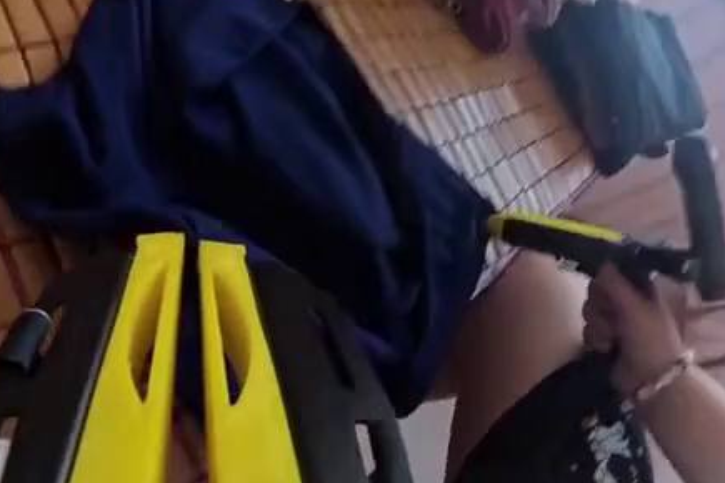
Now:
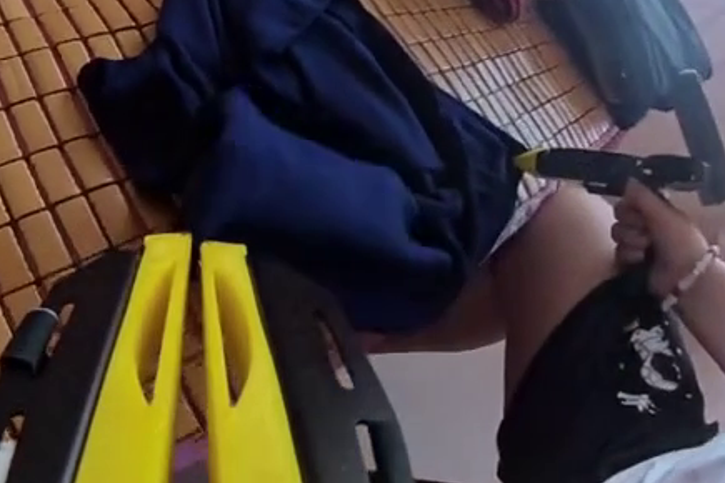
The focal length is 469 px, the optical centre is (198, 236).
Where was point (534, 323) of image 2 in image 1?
[485, 394]
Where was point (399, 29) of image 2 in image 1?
[371, 54]
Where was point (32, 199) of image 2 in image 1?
out of view
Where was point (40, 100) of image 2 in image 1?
out of view
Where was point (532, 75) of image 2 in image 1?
[516, 114]
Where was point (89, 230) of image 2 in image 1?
out of view
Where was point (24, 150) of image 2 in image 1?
out of view
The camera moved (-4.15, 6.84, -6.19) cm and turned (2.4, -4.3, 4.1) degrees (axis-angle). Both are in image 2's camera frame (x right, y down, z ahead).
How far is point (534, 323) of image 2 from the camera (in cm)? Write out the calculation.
In image 1: (485, 394)
Lens distortion: too large to triangulate
Depth ≈ 49.9 cm
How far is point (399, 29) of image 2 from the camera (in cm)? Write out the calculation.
In image 1: (371, 54)
Lens distortion: too large to triangulate
Depth ≈ 54.4 cm
